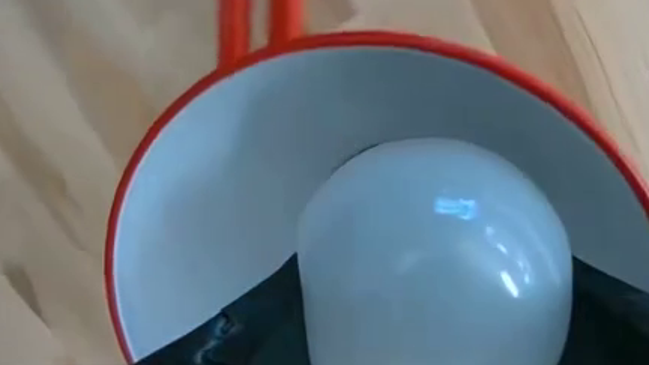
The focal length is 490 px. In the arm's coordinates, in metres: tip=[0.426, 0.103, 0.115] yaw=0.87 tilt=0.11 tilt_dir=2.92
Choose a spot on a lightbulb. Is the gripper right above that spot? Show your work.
Lightbulb: at (434, 275)
Where the gripper would land: (434, 269)
Error right in the image ≈ -0.001 m
Error up in the image ≈ 0.009 m
Image right, in the arm's axes = (cos(yaw), sin(yaw)) = (cos(0.87), sin(0.87)) = (0.645, 0.764)
Image up, in the arm's axes = (-sin(yaw), cos(yaw)) = (-0.764, 0.645)
Move = error right × image right + error up × image up = -0.001 × (0.645, 0.764) + 0.009 × (-0.764, 0.645) = (-0.008, 0.005) m
Target = tip + move = (0.426, 0.103) + (-0.008, 0.005) = (0.418, 0.108) m
Distance to move = √((-0.008)² + 0.005²) = 0.009 m
Lined up (within 0.02 m)? 0.009 < 0.02, so yes
